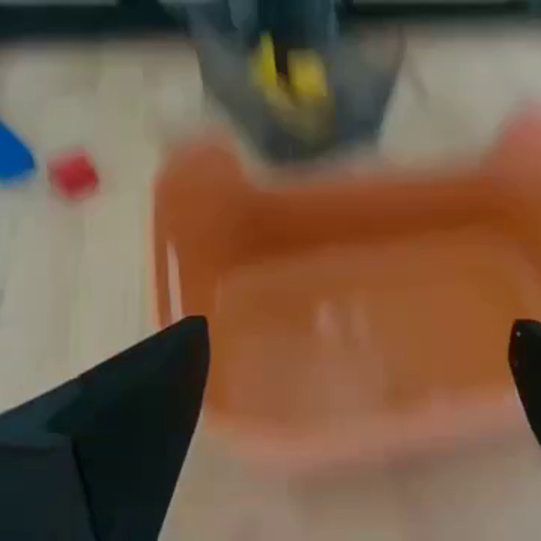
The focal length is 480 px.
Operator: If you read the photo like a line of Hebrew text, does the orange tub located at <359, 275> come before or after the middle?
Robot: Before.
Operator: Which half of the photo would you search to find the part of the orange tub located at <359, 275>, left or right?
Robot: Right.
